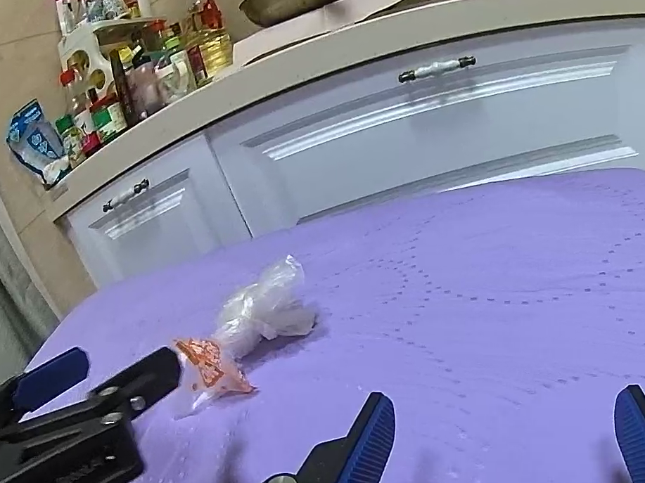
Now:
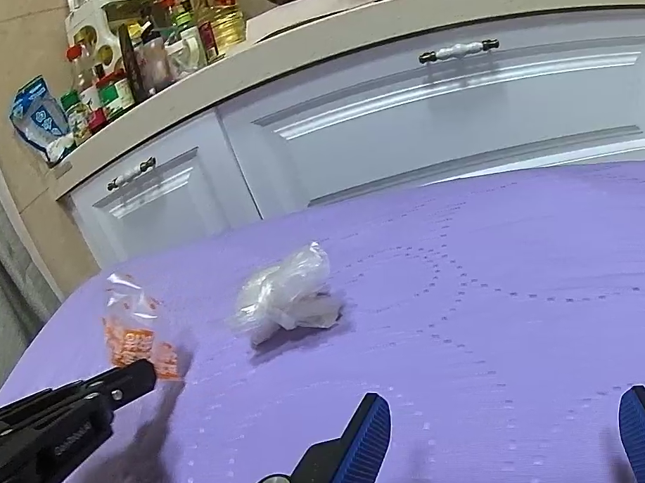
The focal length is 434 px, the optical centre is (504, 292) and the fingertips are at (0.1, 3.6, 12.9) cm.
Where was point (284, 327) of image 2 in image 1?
[266, 337]
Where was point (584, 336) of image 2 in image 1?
[537, 335]
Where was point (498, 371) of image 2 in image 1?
[455, 370]
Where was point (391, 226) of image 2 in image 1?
[366, 239]
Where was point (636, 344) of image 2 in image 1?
[587, 341]
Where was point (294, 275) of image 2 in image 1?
[273, 286]
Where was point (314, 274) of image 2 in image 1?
[290, 284]
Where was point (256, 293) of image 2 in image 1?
[239, 306]
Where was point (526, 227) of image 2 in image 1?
[491, 237]
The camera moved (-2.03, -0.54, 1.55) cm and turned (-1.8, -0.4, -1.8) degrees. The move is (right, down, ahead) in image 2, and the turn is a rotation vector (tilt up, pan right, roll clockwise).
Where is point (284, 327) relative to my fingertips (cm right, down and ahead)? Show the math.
Match in image 1: (266, 337)
Lens distortion: too large to triangulate
Depth by eye ≈ 21.4 cm
Right of the camera ≈ -12.0 cm
Down from the camera ≈ 1.9 cm
Offset = (right, down, depth) - fingertips = (-12.0, 1.9, 21.4) - (0.1, 3.6, 12.9) = (-12.1, -1.7, 8.5) cm
Between the fingers? no
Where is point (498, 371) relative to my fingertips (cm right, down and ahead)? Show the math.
Match in image 1: (455, 370)
Lens distortion: small
Without the rotation = (455, 370) rotated by (1.8, 0.4, 1.8) degrees = (456, 354)
Disparity in x = 456 - 498 = -42 px
Pixels from centre = 456 - 504 = -48 px
Depth = (focal length × move right - pixels from centre × move ahead) / disparity = (434 × (-2.03) - (-48) × 1.55) / (-42) = (-881.02 - (-74.4)) / (-42) = -806.62 / (-42) = 19.2 cm
Right of the camera = (x - centre x) × depth / focal length = (498 - 504) × 19.2 / 434 = -0.3 cm
Down from the camera = (y - centre y) × depth / focal length = (371 - 292) × 19.2 / 434 = 3.5 cm
Offset = (right, down, depth) - fingertips = (-0.3, 3.5, 19.2) - (0.1, 3.6, 12.9) = (-0.4, -0.1, 6.3) cm
Between the fingers? no
